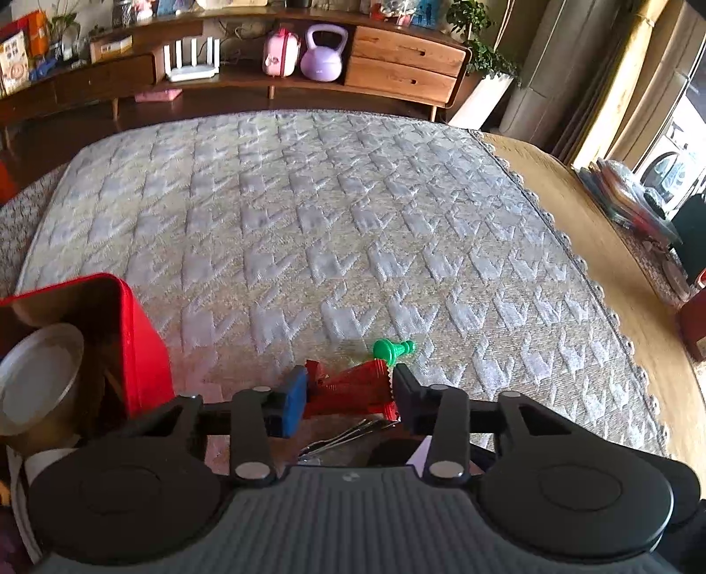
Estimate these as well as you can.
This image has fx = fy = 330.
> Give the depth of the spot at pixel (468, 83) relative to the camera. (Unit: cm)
125cm.
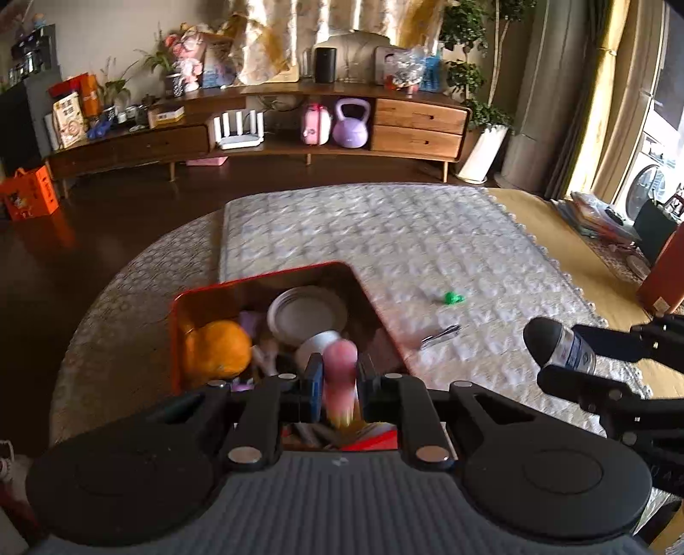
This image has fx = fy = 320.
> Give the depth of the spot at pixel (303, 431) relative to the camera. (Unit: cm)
24cm.
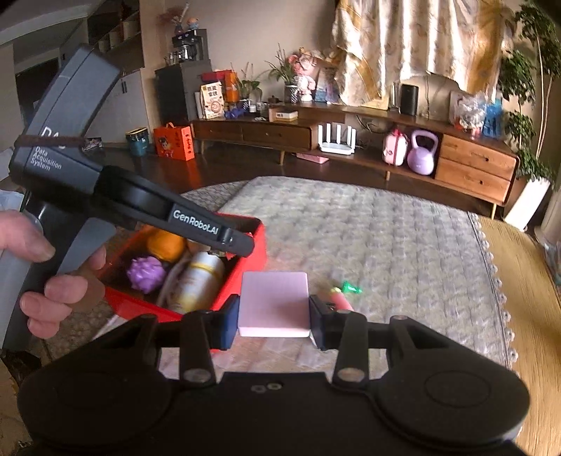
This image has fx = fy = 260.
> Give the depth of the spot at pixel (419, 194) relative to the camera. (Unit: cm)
149cm.
